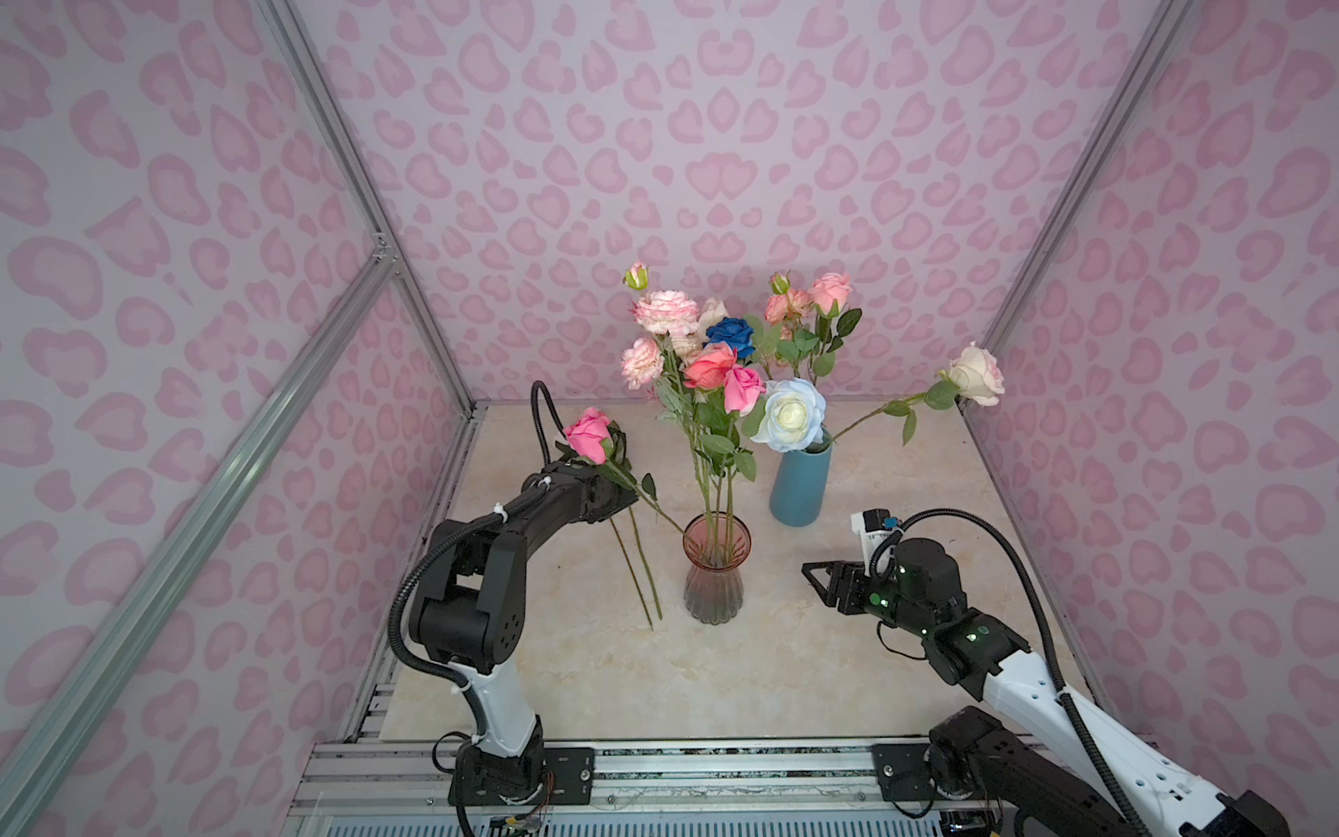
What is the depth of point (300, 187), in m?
0.75
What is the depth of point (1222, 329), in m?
0.68
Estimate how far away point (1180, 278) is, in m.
0.73
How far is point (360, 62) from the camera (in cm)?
75.6
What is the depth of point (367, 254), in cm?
91.6
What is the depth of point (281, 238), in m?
0.73
